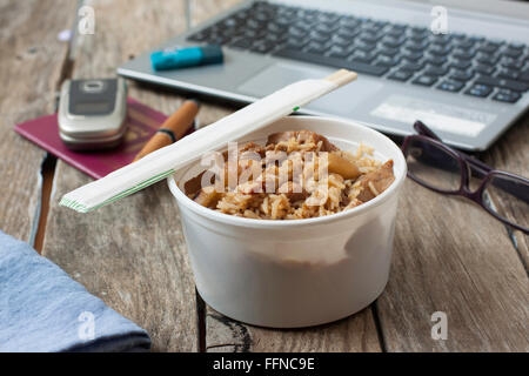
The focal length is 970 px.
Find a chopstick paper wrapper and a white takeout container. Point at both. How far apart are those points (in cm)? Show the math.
Chopstick paper wrapper: at (201, 142), depth ≈ 52.6 cm
White takeout container: at (295, 248), depth ≈ 49.1 cm
Gap in the image plane ≈ 7.4 cm
Depth gap = 52.6 − 49.1 = 3.5 cm
Straight-line distance = √(gap in the image plane² + depth gap²) = √(7.4² + 3.5²) = 8.2 cm
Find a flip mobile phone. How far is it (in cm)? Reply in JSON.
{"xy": [93, 113], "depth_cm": 68.7}
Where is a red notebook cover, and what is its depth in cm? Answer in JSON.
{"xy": [99, 158], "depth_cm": 67.7}
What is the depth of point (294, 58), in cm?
76.9
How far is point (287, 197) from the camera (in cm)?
51.1
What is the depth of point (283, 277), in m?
0.50
